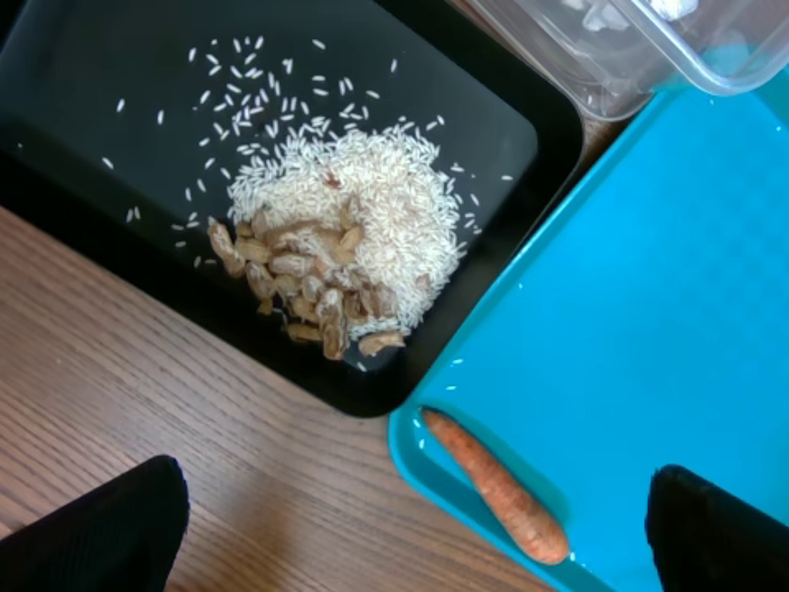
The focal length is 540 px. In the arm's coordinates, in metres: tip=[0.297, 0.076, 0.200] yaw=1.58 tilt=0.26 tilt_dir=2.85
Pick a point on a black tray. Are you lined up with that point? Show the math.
Black tray: pixel (13, 124)
Where the gripper would land: (388, 285)
Error right in the image ≈ -0.187 m
Error up in the image ≈ 0.081 m
Image right, in the arm's axes = (cos(yaw), sin(yaw)) = (cos(1.58), sin(1.58)) = (-0.009, 1.000)
Image up, in the arm's axes = (-sin(yaw), cos(yaw)) = (-1.000, -0.009)
Move = error right · image right + error up · image up = -0.187 · (-0.009, 1.000) + 0.081 · (-1.000, -0.009) = (-0.079, -0.188) m
Target = tip + move = (0.297, 0.076) + (-0.079, -0.188) = (0.218, -0.112) m
Distance to move = √((-0.079)² + (-0.188)²) = 0.204 m
Lined up (within 0.02 m)? 0.204 ≥ 0.02, so no
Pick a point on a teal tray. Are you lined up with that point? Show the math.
Teal tray: pixel (701, 334)
Where the gripper would land: (388, 285)
Error right in the image ≈ 0.185 m
Error up in the image ≈ -0.032 m
Image right, in the arm's axes = (cos(yaw), sin(yaw)) = (cos(1.58), sin(1.58)) = (-0.009, 1.000)
Image up, in the arm's axes = (-sin(yaw), cos(yaw)) = (-1.000, -0.009)
Move = error right · image right + error up · image up = 0.185 · (-0.009, 1.000) + (-0.032) · (-1.000, -0.009) = (0.030, 0.185) m
Target = tip + move = (0.297, 0.076) + (0.030, 0.185) = (0.327, 0.261) m
Distance to move = √(0.030² + 0.185²) = 0.187 m
Lined up (within 0.02 m)? 0.187 ≥ 0.02, so no
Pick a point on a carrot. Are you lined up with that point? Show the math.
Carrot: pixel (533, 527)
Where the gripper would land: (388, 285)
Error right in the image ≈ 0.083 m
Error up in the image ≈ -0.139 m
Image right, in the arm's axes = (cos(yaw), sin(yaw)) = (cos(1.58), sin(1.58)) = (-0.009, 1.000)
Image up, in the arm's axes = (-sin(yaw), cos(yaw)) = (-1.000, -0.009)
Move = error right · image right + error up · image up = 0.083 · (-0.009, 1.000) + (-0.139) · (-1.000, -0.009) = (0.138, 0.084) m
Target = tip + move = (0.297, 0.076) + (0.138, 0.084) = (0.435, 0.160) m
Distance to move = √(0.138² + 0.084²) = 0.162 m
Lined up (within 0.02 m)? 0.162 ≥ 0.02, so no
